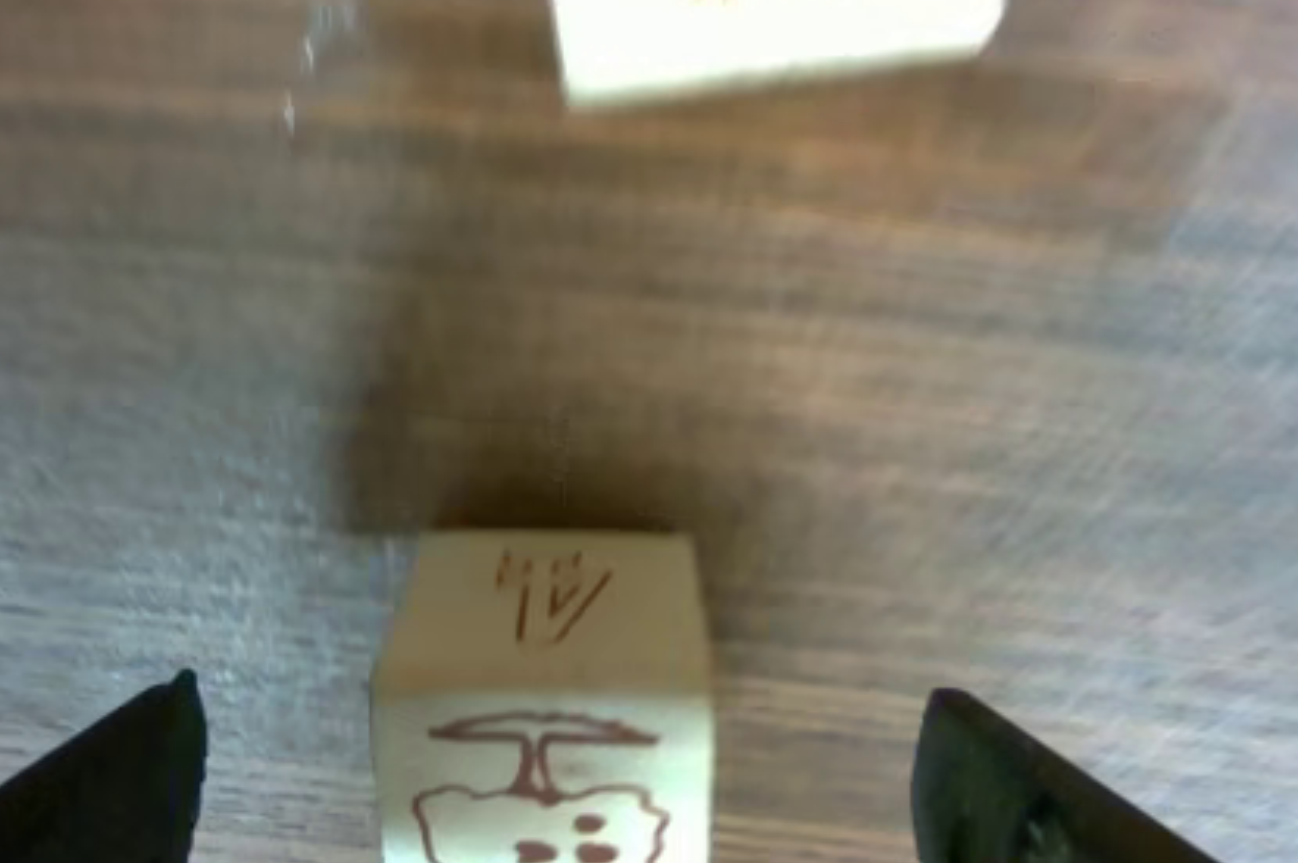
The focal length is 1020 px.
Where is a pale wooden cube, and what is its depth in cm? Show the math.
Pixel: (545, 701)
Edge pixels: (373, 731), (711, 731)
Span in pixels = 711 - 373 = 338 px
Actual span ≈ 2.9 cm
Depth = focal length * actual span / span in pixels = 1020 * 2.9 / 338 = 8.8 cm
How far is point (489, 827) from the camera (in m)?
0.089
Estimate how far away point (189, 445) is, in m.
0.115
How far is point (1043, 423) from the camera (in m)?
0.109
